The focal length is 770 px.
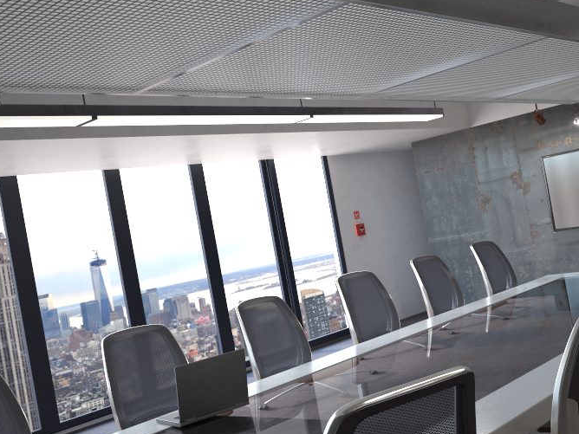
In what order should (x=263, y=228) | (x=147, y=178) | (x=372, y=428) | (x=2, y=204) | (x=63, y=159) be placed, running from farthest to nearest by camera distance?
(x=263, y=228), (x=147, y=178), (x=2, y=204), (x=63, y=159), (x=372, y=428)

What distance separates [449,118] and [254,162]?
258 centimetres

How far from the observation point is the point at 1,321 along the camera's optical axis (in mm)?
7410

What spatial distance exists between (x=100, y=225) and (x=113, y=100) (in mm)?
2316

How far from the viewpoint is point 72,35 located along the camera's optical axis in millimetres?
2682

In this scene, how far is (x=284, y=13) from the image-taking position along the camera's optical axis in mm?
2802

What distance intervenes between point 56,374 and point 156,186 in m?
2.34

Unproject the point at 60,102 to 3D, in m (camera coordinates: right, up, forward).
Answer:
(-1.72, 0.86, 5.96)

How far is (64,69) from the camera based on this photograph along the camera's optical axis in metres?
3.10

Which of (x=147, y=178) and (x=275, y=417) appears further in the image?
(x=147, y=178)

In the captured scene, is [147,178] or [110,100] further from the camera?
[147,178]

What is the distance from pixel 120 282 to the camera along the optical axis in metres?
8.35

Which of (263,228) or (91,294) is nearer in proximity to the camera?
(91,294)

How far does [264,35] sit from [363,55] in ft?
2.79

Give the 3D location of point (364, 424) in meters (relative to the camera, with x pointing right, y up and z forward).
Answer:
(0.16, -0.45, 1.66)

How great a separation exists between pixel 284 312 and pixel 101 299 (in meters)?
3.69

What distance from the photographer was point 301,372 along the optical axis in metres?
4.32

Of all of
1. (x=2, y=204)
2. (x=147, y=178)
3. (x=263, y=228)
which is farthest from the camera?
(x=263, y=228)

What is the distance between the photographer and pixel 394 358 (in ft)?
13.9

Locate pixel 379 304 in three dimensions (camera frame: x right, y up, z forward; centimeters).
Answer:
(68, -66, 576)

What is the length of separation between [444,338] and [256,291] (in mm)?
5271

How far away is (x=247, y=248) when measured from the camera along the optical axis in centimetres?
967

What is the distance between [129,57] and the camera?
10.1 feet
